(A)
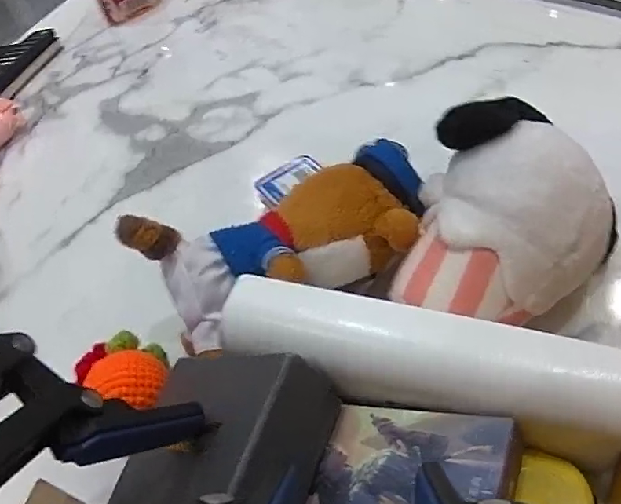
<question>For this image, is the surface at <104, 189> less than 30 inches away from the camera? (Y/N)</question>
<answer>Y.</answer>
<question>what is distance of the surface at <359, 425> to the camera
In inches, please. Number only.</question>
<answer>8.3</answer>
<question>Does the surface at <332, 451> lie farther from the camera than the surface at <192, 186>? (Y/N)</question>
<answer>N.</answer>
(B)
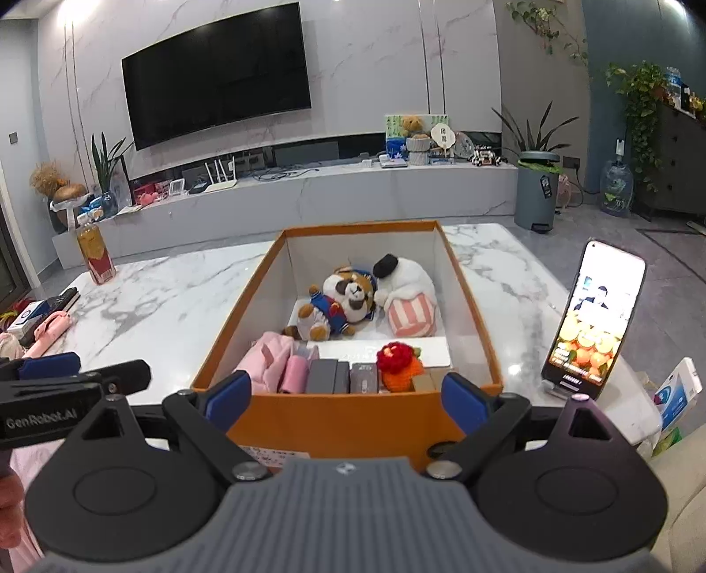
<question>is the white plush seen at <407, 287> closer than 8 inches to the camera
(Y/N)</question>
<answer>N.</answer>
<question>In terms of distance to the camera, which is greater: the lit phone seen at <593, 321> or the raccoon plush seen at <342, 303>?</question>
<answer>raccoon plush</answer>
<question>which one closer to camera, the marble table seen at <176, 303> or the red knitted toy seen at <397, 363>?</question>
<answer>red knitted toy</answer>
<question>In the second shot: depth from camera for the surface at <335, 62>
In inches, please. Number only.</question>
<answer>59.1</answer>
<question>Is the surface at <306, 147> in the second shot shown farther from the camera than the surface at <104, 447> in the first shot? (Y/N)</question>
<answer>Y.</answer>
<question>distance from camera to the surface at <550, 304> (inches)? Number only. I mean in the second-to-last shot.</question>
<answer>9.4</answer>
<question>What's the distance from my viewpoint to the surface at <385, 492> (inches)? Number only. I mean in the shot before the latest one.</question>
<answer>7.5</answer>
